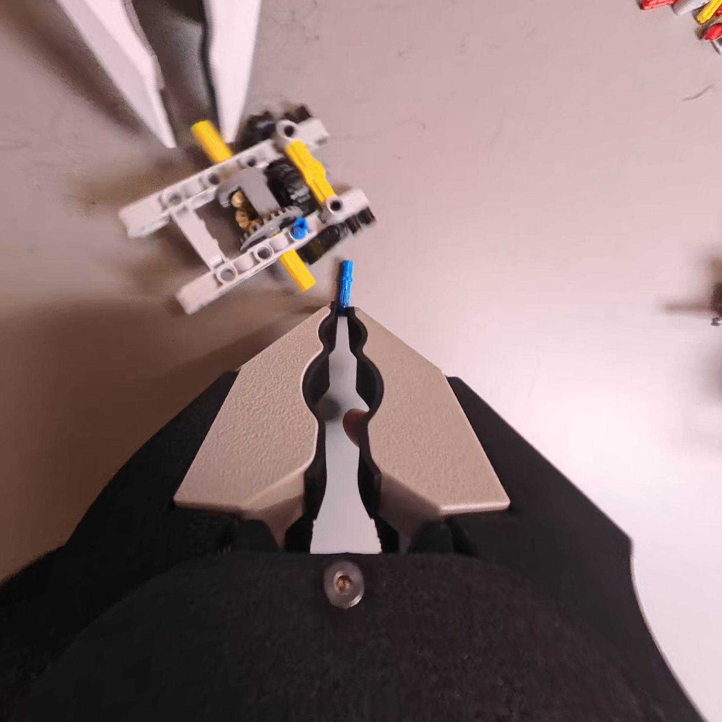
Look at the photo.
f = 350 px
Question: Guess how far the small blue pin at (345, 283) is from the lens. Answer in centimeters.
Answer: about 14.9 centimeters

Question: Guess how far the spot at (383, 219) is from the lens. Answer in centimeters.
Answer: about 15.2 centimeters

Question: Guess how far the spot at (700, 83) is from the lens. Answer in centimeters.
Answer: about 16.2 centimeters

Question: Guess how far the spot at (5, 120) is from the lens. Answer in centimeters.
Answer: about 12.7 centimeters

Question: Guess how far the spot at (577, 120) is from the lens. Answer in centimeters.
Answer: about 15.7 centimeters

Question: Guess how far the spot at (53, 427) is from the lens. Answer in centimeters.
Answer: about 14.5 centimeters

